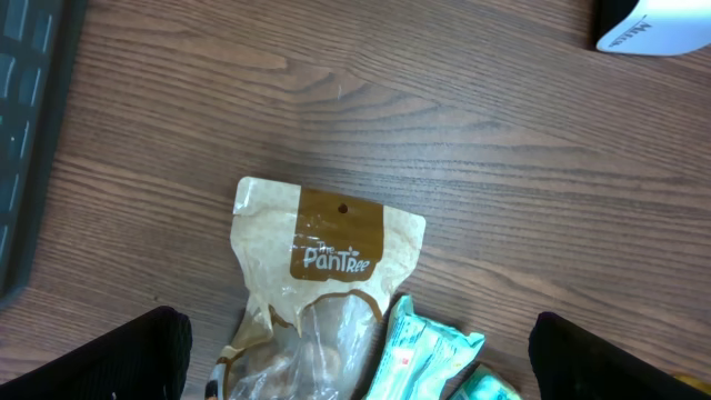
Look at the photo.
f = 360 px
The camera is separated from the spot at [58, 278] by 29 cm.
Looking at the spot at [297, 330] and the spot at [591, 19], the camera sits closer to the spot at [297, 330].
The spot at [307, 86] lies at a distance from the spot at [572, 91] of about 23 cm.
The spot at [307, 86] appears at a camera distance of 30 cm.
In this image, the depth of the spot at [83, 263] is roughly 29 cm.
